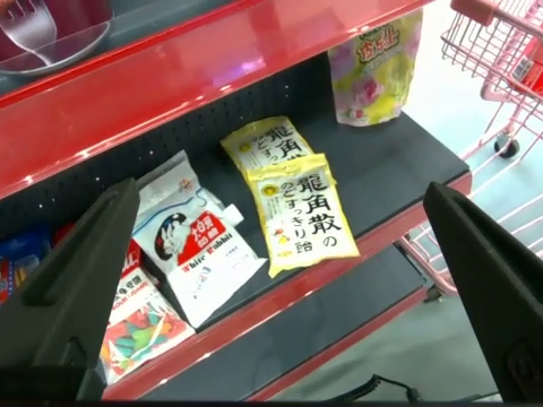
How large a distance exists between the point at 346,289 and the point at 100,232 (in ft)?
2.929

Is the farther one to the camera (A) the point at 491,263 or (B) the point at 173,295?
(B) the point at 173,295

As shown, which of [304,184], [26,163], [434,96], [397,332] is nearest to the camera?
[26,163]

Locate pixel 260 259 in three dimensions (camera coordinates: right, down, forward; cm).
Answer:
(-1.7, 8.3, 55.0)

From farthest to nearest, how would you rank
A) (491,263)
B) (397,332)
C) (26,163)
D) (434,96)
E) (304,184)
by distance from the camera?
(434,96), (397,332), (304,184), (26,163), (491,263)

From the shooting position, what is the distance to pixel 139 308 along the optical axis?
19.65 inches

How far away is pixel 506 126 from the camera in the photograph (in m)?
1.147

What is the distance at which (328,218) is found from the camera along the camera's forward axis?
22.36 inches

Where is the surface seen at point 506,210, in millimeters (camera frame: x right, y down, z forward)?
(680, 22, 1113)

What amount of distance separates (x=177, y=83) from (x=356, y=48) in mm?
489

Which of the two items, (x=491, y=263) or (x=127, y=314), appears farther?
(x=127, y=314)

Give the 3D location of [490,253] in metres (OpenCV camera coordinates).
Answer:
(0.055, 0.013, 0.097)

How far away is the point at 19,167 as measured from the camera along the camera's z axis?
174mm

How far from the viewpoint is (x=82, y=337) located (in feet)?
0.270

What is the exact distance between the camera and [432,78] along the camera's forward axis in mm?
1369

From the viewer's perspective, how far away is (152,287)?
50.8 centimetres

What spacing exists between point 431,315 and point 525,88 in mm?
654

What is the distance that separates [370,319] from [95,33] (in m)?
0.872

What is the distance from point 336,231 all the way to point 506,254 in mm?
457

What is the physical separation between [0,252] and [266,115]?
49.2 cm

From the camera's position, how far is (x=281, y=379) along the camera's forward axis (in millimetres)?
845

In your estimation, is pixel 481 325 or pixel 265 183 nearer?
pixel 481 325

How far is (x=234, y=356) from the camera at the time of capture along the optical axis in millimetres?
858
